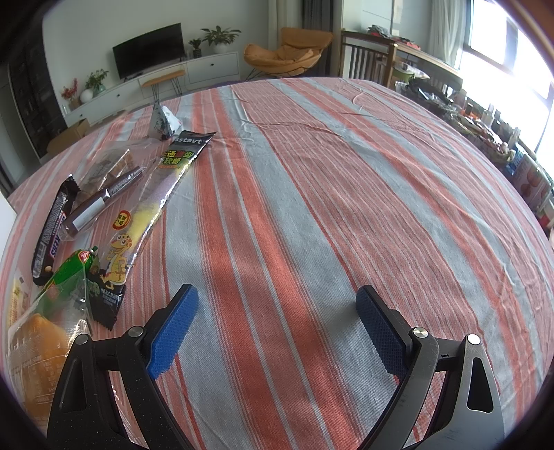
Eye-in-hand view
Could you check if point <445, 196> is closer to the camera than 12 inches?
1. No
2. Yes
2. Yes
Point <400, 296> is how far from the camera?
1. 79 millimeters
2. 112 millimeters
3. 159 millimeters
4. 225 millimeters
2. 112 millimeters
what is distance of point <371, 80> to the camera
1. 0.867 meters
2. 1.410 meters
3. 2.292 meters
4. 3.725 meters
2. 1.410 meters
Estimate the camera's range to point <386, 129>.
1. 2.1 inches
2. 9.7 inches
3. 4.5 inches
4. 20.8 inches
2. 9.7 inches
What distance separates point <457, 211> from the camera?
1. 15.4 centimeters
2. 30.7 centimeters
1. 15.4 centimeters
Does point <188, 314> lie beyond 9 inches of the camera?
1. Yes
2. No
2. No
